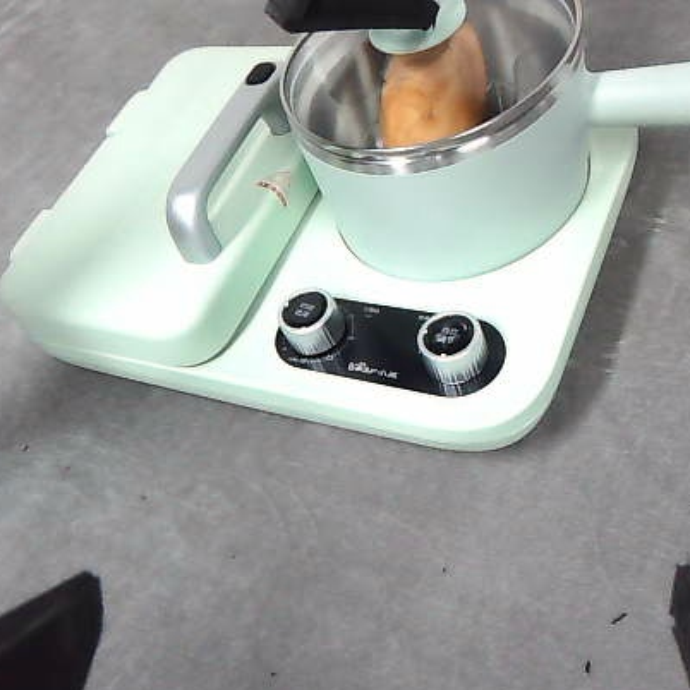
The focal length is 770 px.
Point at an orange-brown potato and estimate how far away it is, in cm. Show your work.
Pixel: (435, 86)
Edge pixels: (382, 100), (486, 72)
Size in the image = √((486 - 382)² + (100 - 72)²) = 108 px
Actual size ≈ 6.0 cm
Distance = focal length × actual size / size in the image = 770 × 6.0 / 108 = 42.8 cm
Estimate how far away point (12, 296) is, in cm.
48.0
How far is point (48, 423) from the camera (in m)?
0.534
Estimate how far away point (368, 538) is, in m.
0.422
